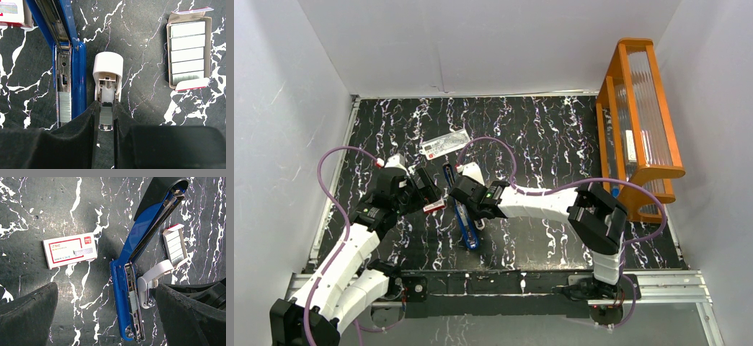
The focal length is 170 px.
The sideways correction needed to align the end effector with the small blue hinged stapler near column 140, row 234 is 39mm right.
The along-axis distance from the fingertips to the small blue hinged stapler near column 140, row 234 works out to 72mm.
